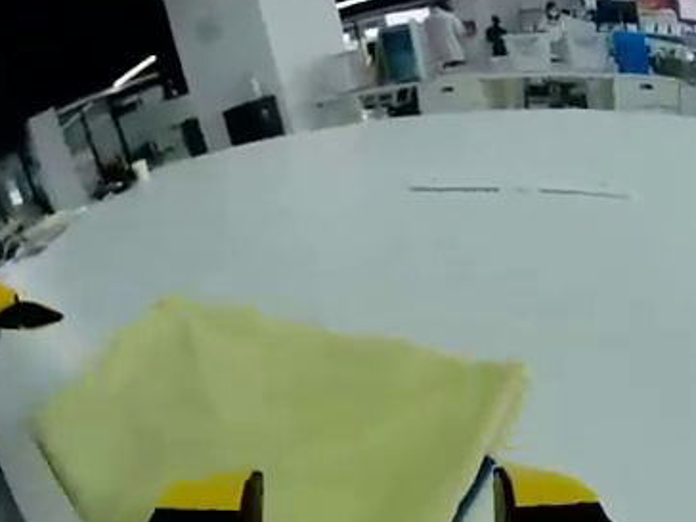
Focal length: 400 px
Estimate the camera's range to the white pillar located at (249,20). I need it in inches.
103.1 in

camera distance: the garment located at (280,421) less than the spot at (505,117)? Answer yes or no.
yes

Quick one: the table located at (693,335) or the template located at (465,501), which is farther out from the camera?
the table

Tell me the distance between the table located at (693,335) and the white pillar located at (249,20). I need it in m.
3.222 m

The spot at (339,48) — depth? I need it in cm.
322.5 cm

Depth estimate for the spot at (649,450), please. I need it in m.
0.145 m

